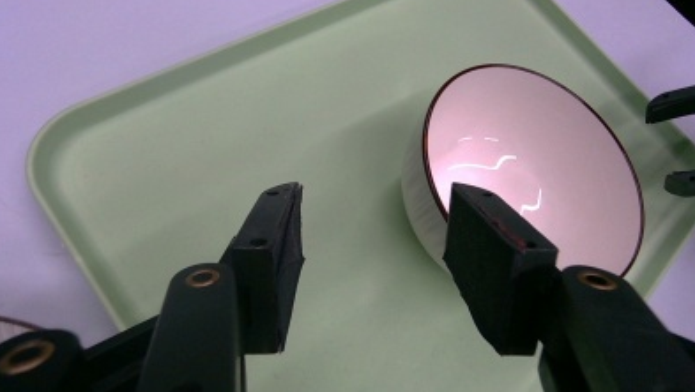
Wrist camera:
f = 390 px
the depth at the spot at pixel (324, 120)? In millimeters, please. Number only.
230
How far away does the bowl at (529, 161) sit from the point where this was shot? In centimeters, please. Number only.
21.2
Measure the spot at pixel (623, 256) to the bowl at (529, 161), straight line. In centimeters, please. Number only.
6.4
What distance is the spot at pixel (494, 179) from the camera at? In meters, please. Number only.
0.211
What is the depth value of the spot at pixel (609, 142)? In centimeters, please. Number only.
19.7
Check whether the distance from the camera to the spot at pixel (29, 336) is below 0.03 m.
nope
